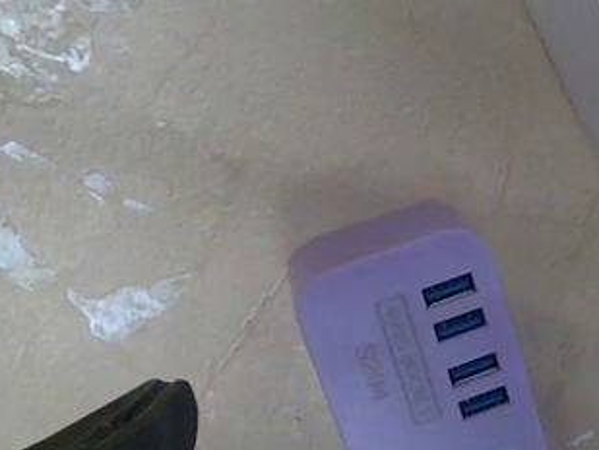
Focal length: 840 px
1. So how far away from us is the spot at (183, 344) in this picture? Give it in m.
0.228 m
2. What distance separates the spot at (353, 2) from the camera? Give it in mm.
211 mm
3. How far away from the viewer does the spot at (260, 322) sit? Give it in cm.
22.7 cm
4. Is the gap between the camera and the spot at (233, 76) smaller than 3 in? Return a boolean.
False
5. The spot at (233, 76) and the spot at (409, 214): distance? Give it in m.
0.056 m
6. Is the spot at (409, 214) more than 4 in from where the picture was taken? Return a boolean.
True
